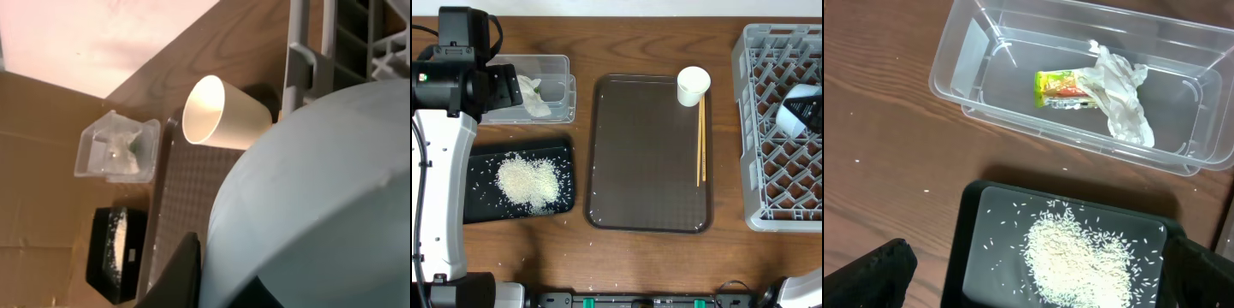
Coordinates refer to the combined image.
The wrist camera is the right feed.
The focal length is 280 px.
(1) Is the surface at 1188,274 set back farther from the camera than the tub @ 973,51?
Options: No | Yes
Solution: No
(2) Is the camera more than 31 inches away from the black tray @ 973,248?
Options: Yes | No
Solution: No
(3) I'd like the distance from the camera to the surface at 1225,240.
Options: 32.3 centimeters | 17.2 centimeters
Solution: 32.3 centimeters
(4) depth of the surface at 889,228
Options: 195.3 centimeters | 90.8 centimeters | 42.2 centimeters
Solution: 42.2 centimeters
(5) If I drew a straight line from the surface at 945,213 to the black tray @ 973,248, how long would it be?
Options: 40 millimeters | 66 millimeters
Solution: 66 millimeters
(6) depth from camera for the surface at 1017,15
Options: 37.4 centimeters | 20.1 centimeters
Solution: 37.4 centimeters
